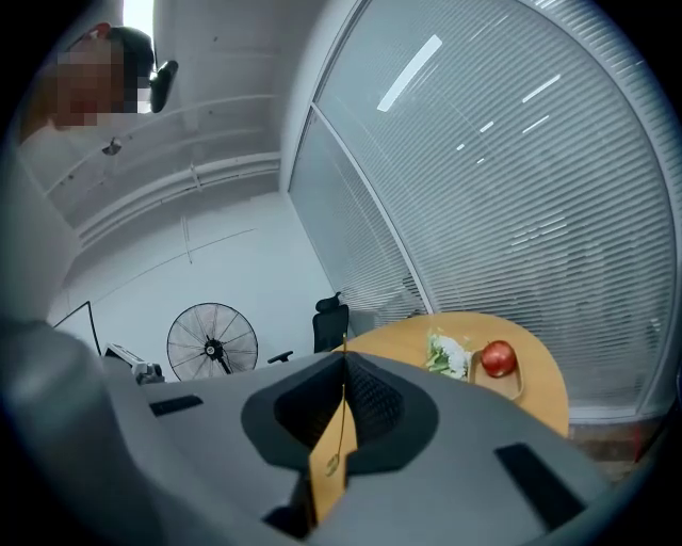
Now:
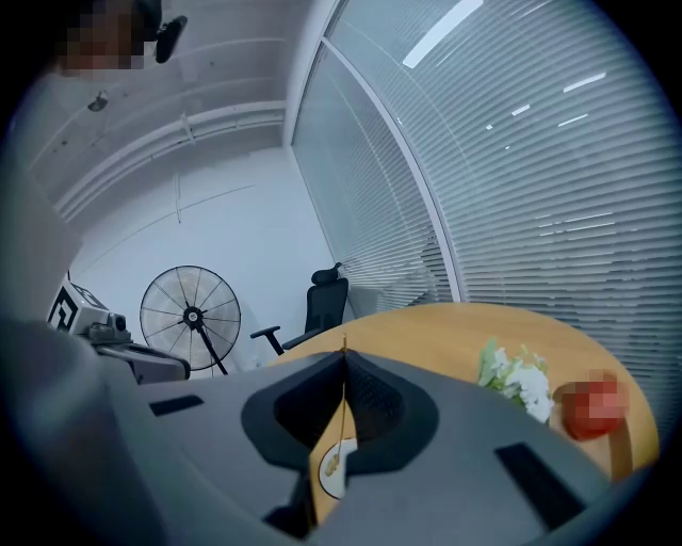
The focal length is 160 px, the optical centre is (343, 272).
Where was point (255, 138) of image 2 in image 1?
[253, 183]
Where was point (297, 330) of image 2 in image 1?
[307, 351]
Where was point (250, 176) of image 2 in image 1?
[253, 220]
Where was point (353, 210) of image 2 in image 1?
[347, 250]
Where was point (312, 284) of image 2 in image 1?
[317, 311]
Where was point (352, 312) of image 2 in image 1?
[353, 333]
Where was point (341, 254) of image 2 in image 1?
[339, 284]
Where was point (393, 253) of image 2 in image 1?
[381, 281]
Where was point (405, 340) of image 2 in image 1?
[395, 343]
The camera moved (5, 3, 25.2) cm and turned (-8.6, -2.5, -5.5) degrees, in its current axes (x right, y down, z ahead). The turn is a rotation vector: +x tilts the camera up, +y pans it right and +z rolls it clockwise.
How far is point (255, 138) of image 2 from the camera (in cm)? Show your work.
In image 1: (253, 183)
Lens distortion: too large to triangulate
Estimated depth ~ 144.2 cm
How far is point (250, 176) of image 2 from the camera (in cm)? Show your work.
In image 1: (253, 220)
Lens distortion: too large to triangulate
Estimated depth ~ 140.6 cm
